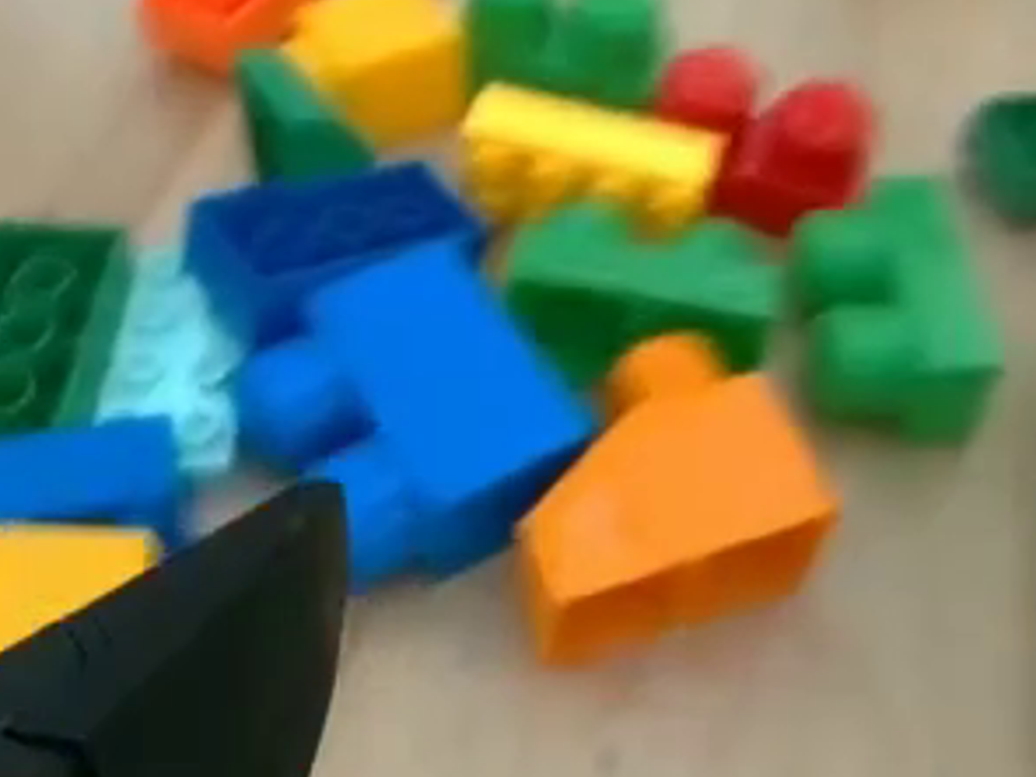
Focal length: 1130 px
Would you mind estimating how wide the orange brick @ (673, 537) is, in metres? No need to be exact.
Approximately 0.06 metres.
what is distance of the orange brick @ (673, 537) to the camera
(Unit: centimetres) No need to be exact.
It's roughly 22 centimetres from the lens.
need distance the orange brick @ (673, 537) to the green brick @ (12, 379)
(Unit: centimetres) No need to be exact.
It's about 15 centimetres.
